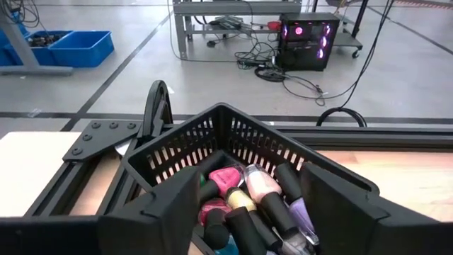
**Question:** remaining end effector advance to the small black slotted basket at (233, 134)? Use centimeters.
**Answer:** 11.9 cm.

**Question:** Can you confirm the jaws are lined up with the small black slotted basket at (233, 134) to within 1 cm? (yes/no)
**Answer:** No.

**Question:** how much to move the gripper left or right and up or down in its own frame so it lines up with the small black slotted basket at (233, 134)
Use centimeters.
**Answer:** Left by 0.5 cm, down by 2.9 cm.

